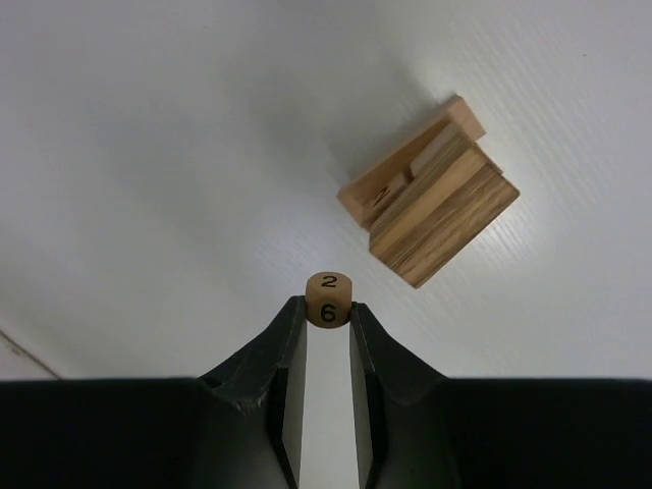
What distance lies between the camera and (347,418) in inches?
13.05

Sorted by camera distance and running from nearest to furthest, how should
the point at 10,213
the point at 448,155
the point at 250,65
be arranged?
the point at 448,155 → the point at 250,65 → the point at 10,213

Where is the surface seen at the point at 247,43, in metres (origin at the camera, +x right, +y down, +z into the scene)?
(-0.049, -0.117, 0.226)

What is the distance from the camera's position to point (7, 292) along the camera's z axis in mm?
315

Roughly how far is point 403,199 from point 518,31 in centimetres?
11.9

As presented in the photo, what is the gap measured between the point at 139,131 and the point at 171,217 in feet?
0.191

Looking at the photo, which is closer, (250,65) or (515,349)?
(250,65)

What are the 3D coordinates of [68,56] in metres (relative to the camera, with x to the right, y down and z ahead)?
(-0.159, -0.116, 0.238)

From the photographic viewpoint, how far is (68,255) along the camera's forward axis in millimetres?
295

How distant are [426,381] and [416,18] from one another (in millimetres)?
205

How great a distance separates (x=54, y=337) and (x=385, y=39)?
0.340m

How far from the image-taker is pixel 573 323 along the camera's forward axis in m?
0.276

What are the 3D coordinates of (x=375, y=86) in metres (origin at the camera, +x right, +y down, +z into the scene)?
(0.024, -0.093, 0.228)

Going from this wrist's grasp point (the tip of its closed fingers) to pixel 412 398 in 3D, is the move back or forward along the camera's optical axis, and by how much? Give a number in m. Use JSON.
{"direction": "back", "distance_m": 0.107}

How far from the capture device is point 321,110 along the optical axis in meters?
0.236

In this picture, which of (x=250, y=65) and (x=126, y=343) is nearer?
(x=250, y=65)

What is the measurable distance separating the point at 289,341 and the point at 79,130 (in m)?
0.242

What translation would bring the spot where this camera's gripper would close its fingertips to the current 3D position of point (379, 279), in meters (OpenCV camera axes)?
(0.035, -0.001, 0.129)

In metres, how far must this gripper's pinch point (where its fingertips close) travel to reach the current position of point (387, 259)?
0.041

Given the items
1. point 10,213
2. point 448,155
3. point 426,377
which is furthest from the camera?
point 10,213

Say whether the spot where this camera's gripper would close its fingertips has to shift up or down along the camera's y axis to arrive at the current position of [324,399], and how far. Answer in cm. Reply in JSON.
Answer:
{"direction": "down", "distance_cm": 10.1}

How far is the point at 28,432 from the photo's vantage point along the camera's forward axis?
1.22 inches

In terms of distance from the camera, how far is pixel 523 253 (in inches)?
10.21

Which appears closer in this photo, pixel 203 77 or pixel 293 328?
pixel 293 328

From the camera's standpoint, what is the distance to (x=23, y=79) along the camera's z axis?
246mm

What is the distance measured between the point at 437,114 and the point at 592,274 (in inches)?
5.81

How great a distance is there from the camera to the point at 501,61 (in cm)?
21.6
